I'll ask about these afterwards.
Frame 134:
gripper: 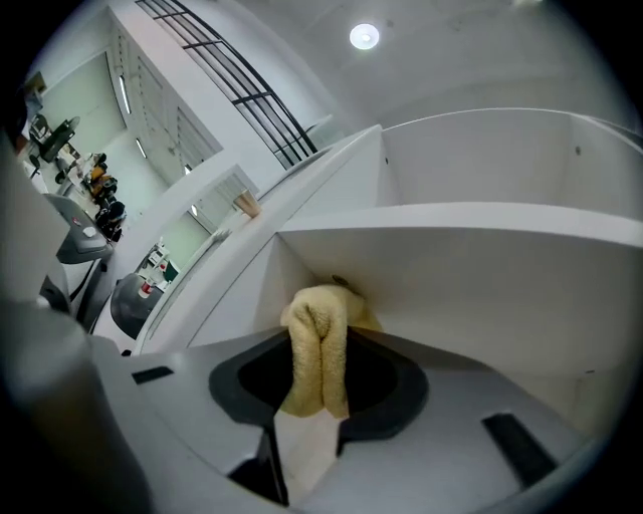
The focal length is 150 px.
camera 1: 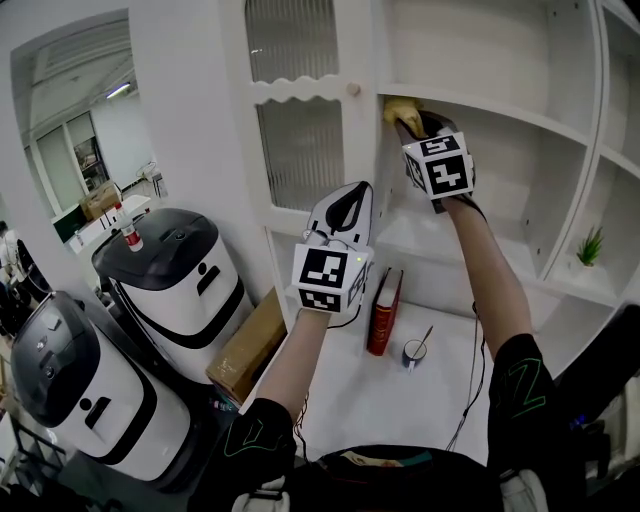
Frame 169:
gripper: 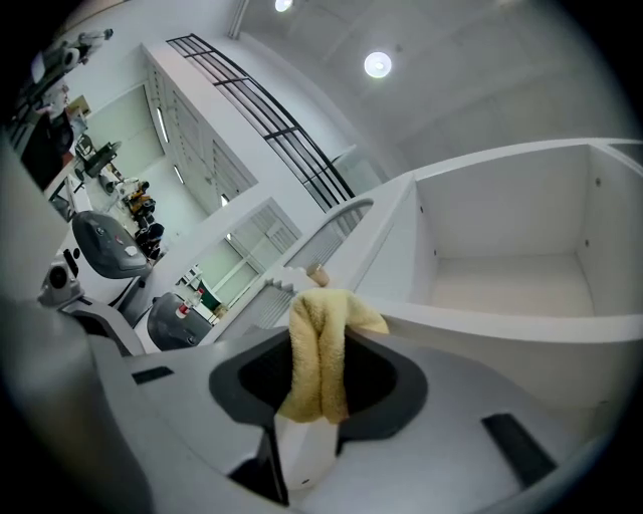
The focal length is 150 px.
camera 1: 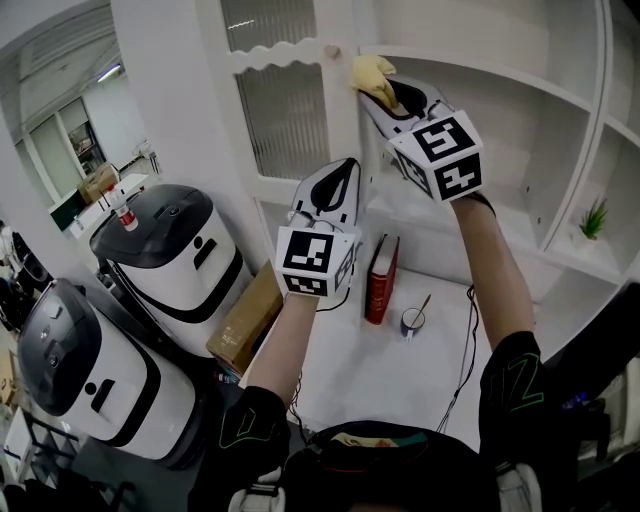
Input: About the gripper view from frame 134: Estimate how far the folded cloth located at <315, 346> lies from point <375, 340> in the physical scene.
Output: 3.3 centimeters.
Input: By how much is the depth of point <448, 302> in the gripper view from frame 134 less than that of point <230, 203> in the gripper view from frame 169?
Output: 129.2 centimeters.
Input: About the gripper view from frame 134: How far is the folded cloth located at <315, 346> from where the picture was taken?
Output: 7.7 centimeters.
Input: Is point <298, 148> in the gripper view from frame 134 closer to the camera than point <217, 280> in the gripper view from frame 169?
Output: Yes.
